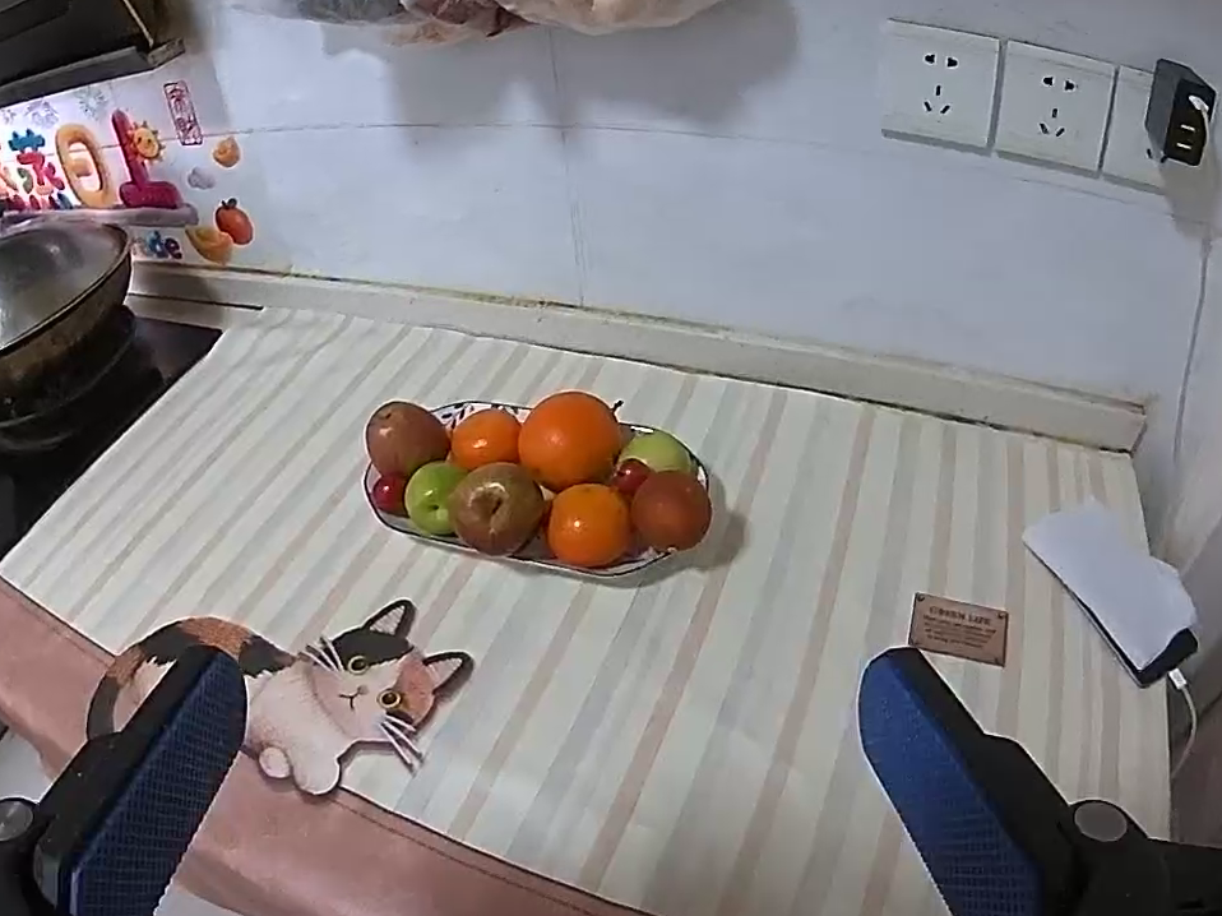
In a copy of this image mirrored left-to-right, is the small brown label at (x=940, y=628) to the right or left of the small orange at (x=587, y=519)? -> left
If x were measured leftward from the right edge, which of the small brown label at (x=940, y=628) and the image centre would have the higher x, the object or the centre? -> the centre
